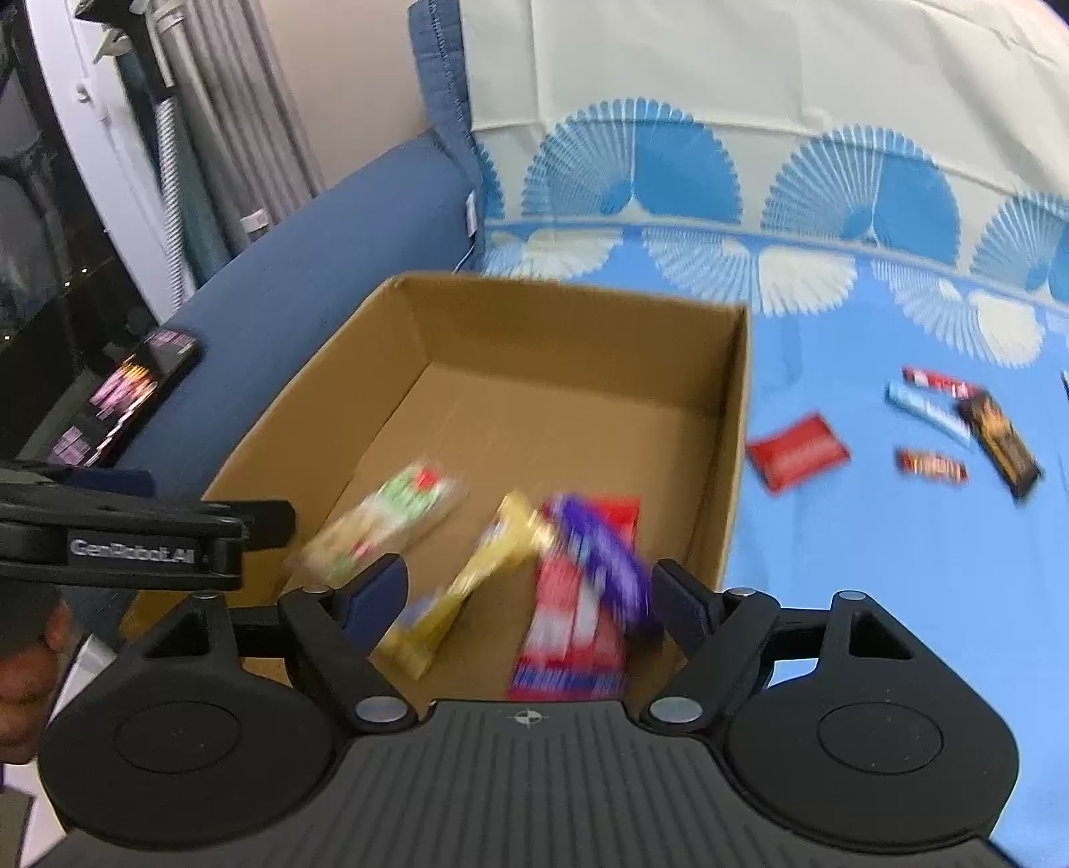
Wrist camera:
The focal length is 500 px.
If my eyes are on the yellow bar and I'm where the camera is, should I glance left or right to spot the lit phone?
Left.
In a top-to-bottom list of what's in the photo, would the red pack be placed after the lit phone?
Yes.
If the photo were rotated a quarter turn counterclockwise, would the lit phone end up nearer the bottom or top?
Bottom.
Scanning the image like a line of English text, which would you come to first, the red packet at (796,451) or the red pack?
The red pack.
